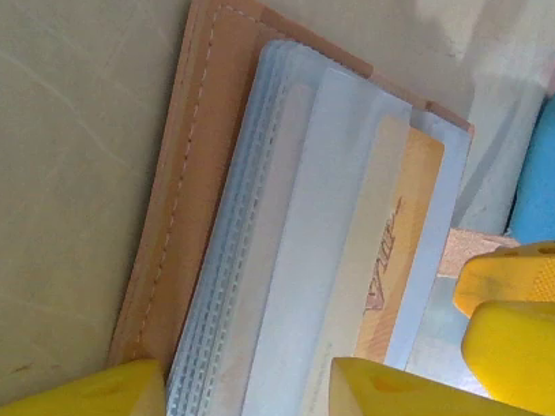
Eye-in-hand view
- What distance is the point at <315, 288> from the camera at, in cm? Answer in JSON.
- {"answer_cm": 11.7}
- How far away from the viewer does the point at <207, 379> sit, in cm? Answer in JSON.
- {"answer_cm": 9.3}
- What's the distance from my viewpoint to the point at <427, 179>, in cm? Answer in JSON.
- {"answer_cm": 16.1}
- Camera distance of the point at <134, 273>, in cm? Answer in JSON.
- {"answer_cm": 8.5}
- Find the distance between the point at <362, 45> and the camera. (Unit: cm) Answer in JSON.
- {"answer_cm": 12.9}
